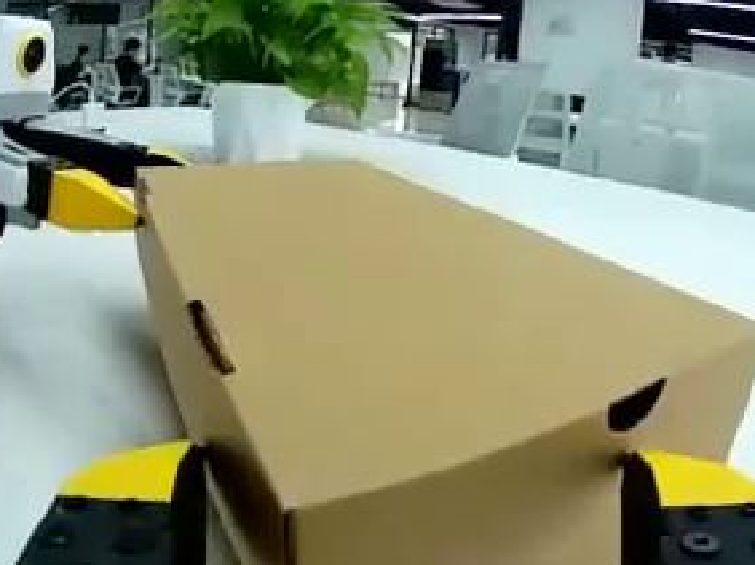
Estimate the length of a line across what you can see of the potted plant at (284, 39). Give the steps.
Physical span ≈ 26.3 cm
Edge pixels: (204, 78), (369, 0)
Apparent span = sqrt((369 - 204)^2 + (78 - 0)^2) = 183 px
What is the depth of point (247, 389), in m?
0.100
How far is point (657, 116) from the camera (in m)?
1.019
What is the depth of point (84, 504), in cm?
7.5
